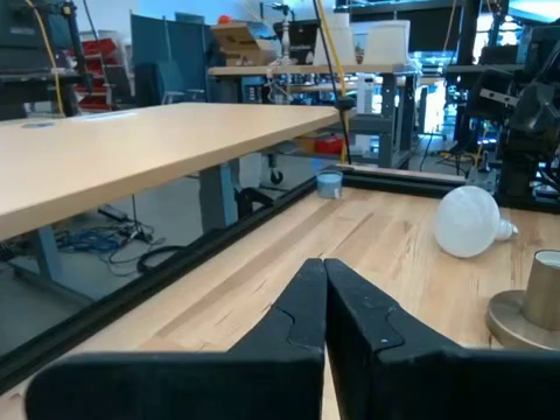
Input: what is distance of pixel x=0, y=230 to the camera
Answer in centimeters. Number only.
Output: 39.3
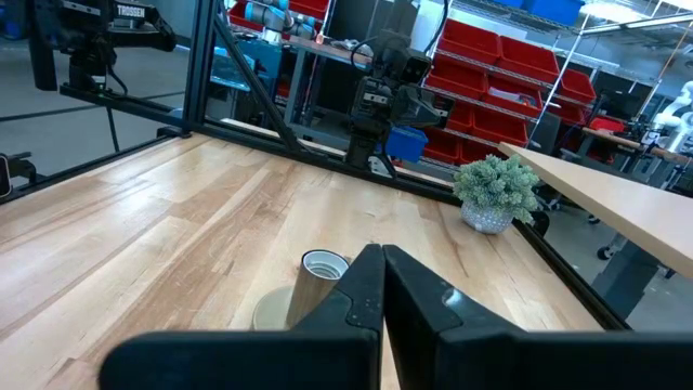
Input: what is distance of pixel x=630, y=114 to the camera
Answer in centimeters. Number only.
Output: 314.8
